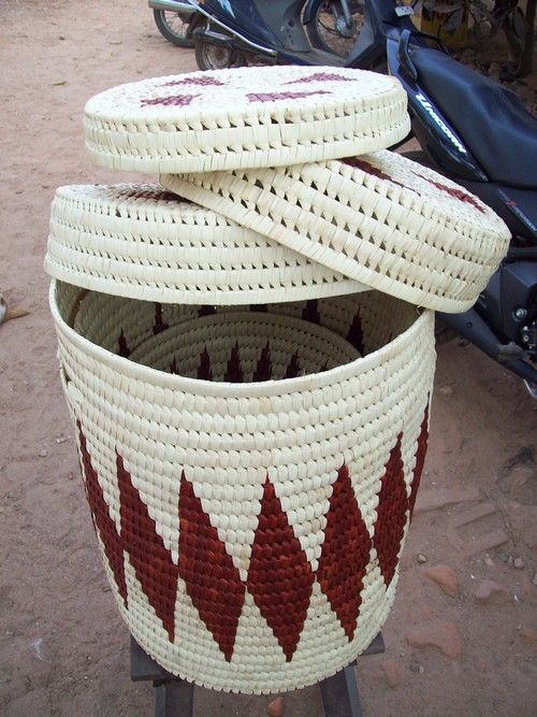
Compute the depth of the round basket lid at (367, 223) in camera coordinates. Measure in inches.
~44.1 inches
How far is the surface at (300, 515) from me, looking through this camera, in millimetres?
~1205 millimetres
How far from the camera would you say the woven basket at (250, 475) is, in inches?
~45.8 inches
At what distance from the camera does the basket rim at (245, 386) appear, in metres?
~1.108 metres
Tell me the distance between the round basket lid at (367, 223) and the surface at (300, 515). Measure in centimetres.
~33.6 centimetres
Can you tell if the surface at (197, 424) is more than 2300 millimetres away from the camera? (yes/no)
No
